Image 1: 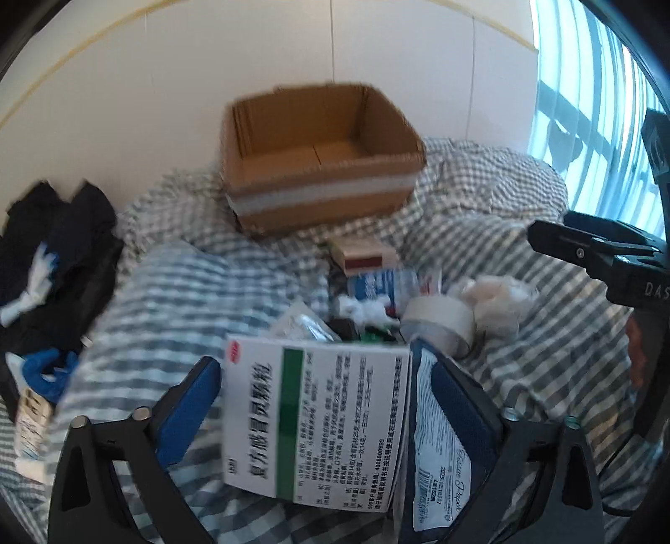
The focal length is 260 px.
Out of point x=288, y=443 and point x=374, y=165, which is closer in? Point x=288, y=443
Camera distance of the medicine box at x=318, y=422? 82 mm
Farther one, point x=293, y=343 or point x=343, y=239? Point x=343, y=239
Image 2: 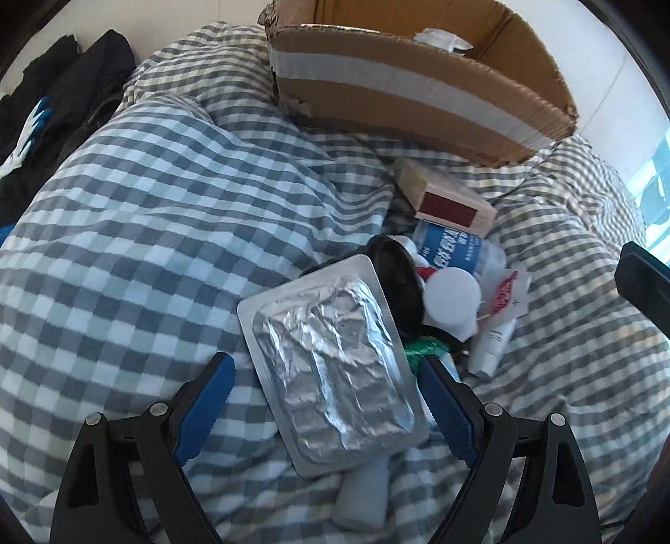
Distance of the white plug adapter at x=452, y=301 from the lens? 124 mm
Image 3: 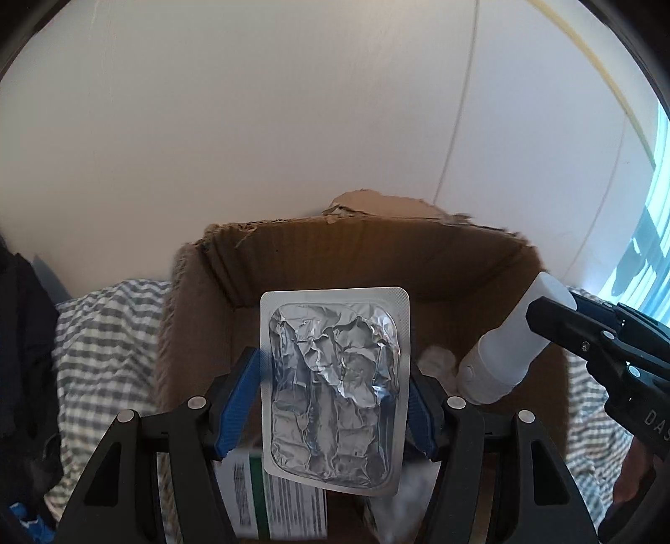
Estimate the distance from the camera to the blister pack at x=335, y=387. 96 mm
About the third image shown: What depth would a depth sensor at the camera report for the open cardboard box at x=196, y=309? 141 mm
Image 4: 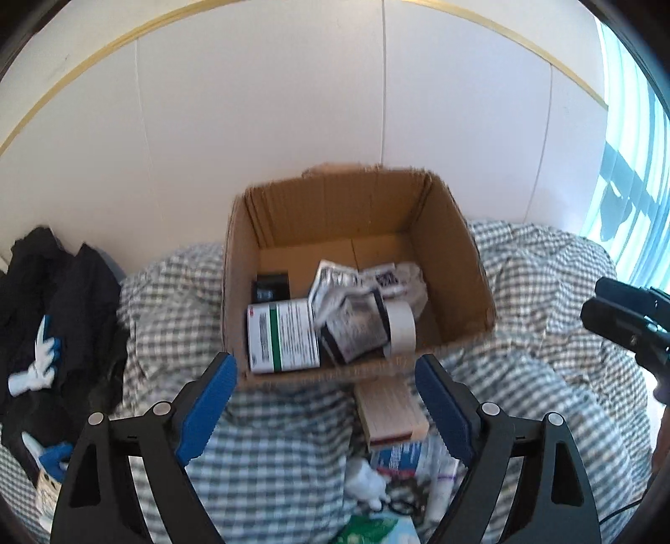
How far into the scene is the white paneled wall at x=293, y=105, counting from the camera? 298 mm
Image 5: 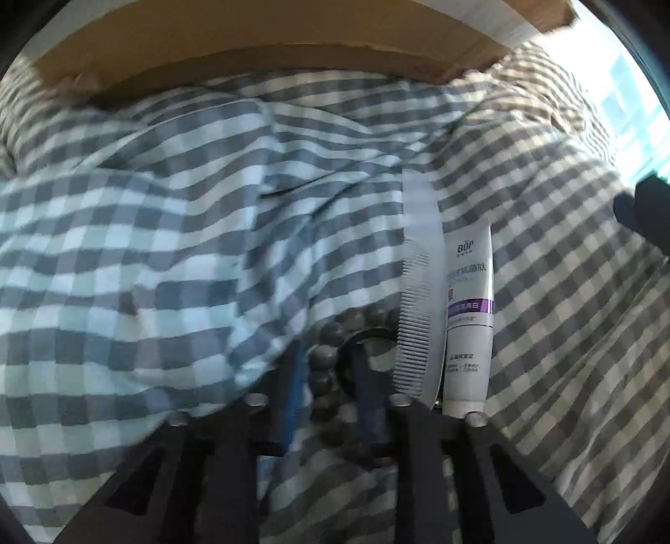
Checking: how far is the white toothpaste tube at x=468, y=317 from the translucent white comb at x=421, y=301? 25 mm
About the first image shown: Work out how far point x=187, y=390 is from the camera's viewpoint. 76 mm
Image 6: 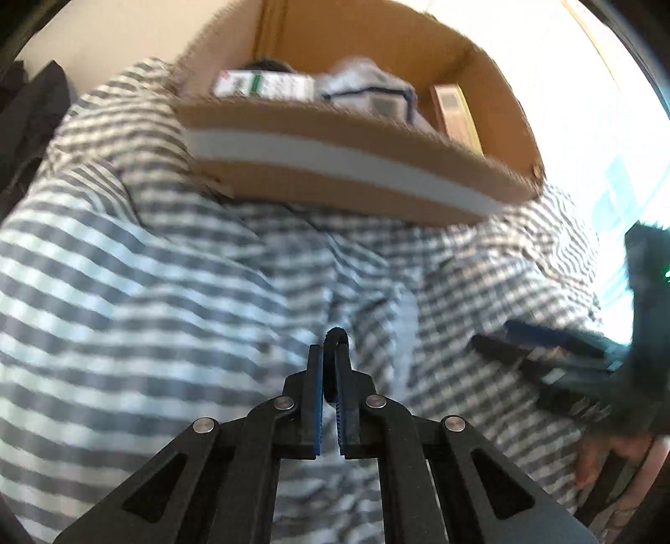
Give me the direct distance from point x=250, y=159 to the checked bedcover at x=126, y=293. 101 mm
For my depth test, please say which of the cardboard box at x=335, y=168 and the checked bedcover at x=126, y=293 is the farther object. The cardboard box
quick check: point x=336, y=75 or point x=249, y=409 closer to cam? Point x=249, y=409
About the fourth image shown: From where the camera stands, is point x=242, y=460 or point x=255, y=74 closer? Point x=242, y=460
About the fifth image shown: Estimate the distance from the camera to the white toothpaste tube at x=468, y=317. 105 mm
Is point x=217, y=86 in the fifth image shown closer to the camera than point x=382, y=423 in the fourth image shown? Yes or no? Yes
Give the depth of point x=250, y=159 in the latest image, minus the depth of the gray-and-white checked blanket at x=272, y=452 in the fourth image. -98 mm
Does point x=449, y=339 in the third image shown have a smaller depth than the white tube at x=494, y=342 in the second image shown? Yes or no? No
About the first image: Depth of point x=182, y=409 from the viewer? 70 mm
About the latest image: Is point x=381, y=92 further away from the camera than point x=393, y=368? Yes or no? No
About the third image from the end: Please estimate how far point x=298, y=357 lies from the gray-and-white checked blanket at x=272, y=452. 113 mm
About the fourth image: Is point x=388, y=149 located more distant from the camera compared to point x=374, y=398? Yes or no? Yes
